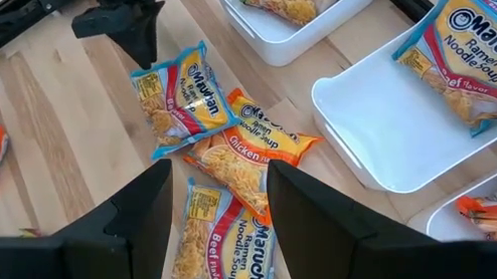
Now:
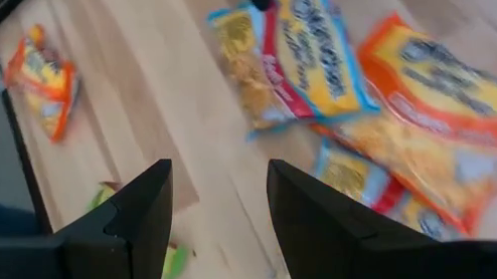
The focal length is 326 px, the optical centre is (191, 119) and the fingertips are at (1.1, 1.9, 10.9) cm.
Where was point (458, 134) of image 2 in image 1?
[260, 159]
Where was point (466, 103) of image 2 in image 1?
[266, 142]
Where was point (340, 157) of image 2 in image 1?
[200, 188]
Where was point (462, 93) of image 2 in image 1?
[266, 136]
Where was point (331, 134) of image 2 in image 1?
[195, 163]
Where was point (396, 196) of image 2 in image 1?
[239, 208]
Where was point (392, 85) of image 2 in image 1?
[233, 131]
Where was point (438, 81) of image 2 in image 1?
[256, 130]
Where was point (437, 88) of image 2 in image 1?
[254, 134]
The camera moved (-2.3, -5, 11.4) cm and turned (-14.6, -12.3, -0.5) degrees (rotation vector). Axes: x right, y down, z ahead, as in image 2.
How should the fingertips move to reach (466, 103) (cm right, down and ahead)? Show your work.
Match in image 1: (266, 142)
Lens distortion: small
Without the rotation = (266, 142) rotated by (14.6, 12.3, 0.5) degrees = (347, 57)
Parallax in x = 347 - 466 = -119 px
Pixels from centre = 347 - 191 = 156 px
Depth = (focal length * move right - pixels from centre * move ahead) / parallax = (326 * (-2.3) - 156 * 11.4) / (-119) = (-749.8 - 1778.4) / (-119) = -2528.2 / (-119) = 21.2 cm
Right of the camera: about 18.1 cm
Down from the camera: about -1.0 cm
From the fingertips = (right, down, depth) - fingertips = (18.1, -1.0, 21.2) - (1.1, 1.9, 10.9) = (17.0, -2.9, 10.3) cm
Between the fingers? no
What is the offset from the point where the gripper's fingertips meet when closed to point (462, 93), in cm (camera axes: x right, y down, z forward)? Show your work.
Match in image 1: (266, 136)
Lens distortion: small
Without the rotation = (266, 136) rotated by (14.6, 12.3, 0.5) degrees = (348, 51)
Parallax in x = 348 - 462 = -114 px
Pixels from centre = 348 - 191 = 157 px
Depth = (focal length * move right - pixels from centre * move ahead) / parallax = (326 * (-2.3) - 157 * 11.4) / (-114) = (-749.8 - 1789.8) / (-114) = -2539.6 / (-114) = 22.3 cm
Right of the camera: about 18.8 cm
Down from the camera: about -1.8 cm
From the fingertips = (right, down, depth) - fingertips = (18.8, -1.8, 22.3) - (1.1, 1.9, 10.9) = (17.7, -3.7, 11.4) cm
Between the fingers? no
